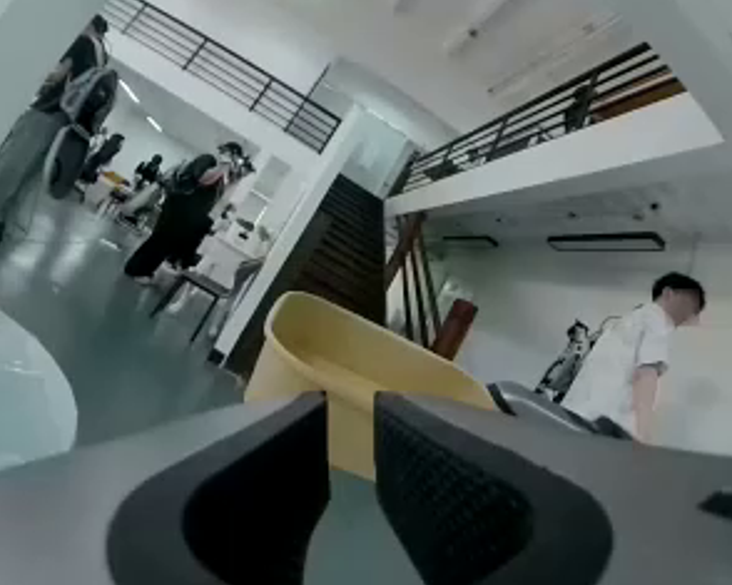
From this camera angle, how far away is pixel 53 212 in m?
2.888

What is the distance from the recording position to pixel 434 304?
3412mm

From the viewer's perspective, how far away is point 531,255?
3890 millimetres

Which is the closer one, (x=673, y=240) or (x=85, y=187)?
(x=673, y=240)

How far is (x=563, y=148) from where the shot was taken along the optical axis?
2.539 meters

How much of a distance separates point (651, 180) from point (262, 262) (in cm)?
264.6

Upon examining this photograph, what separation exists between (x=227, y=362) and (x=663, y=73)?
3.636 metres

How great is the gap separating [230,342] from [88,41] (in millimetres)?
2109

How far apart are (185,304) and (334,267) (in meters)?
1.589

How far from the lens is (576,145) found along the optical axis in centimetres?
241.3

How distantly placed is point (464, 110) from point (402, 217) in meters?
2.444

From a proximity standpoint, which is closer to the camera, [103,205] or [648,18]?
[648,18]

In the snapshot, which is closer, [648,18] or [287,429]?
[287,429]

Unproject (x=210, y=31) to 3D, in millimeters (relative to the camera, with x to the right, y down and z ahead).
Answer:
(-2563, -4170, 4868)

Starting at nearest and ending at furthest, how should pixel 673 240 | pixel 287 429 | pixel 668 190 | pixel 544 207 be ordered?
pixel 287 429 < pixel 668 190 < pixel 673 240 < pixel 544 207

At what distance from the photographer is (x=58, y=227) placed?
2706mm

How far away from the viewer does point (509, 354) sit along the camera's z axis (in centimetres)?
364.9

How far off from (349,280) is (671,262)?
9.642 feet

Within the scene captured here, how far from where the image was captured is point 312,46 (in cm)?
523.3

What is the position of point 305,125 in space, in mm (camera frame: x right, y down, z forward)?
(-984, -2660, 5572)

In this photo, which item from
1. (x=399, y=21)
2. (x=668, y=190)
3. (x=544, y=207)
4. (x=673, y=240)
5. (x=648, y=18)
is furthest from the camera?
(x=399, y=21)

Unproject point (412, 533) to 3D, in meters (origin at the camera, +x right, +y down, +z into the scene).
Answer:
(0.013, 0.068, 0.101)

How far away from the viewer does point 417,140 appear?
19.673ft
